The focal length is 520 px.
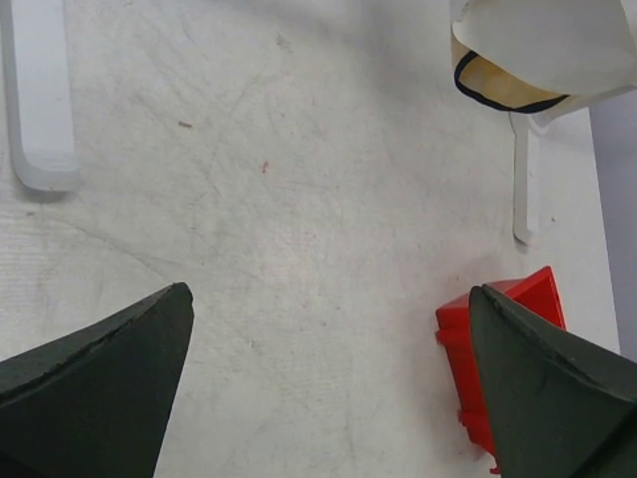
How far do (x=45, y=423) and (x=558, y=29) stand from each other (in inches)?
14.68

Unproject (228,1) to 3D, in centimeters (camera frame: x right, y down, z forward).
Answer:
(-7.3, -19.4, 42.7)

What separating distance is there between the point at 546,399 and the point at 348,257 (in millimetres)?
379

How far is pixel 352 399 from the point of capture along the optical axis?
1.469 feet

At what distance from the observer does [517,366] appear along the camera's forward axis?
10.4cm

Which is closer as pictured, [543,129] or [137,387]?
[137,387]

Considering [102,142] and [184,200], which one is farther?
[184,200]

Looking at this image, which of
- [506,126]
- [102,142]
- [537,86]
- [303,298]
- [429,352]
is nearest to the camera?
[102,142]

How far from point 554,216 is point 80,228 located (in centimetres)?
61.6

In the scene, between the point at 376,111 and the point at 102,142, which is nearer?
the point at 102,142

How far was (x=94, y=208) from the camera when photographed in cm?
34.2

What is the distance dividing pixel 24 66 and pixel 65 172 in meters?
0.066

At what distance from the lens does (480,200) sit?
607mm

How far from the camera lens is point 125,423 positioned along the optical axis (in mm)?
107

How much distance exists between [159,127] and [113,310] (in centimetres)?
13.1

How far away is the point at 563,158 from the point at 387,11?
1.251 feet

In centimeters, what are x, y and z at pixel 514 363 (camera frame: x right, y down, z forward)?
(4.1, 2.6, 10.6)

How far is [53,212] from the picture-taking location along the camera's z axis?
12.87 inches

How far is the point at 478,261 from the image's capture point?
0.588m

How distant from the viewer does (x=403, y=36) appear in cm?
56.2

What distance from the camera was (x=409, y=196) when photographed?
1.744 feet

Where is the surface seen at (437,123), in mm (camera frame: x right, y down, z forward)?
(135, -130, 579)

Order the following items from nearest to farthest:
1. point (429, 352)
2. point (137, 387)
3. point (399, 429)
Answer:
1. point (137, 387)
2. point (399, 429)
3. point (429, 352)
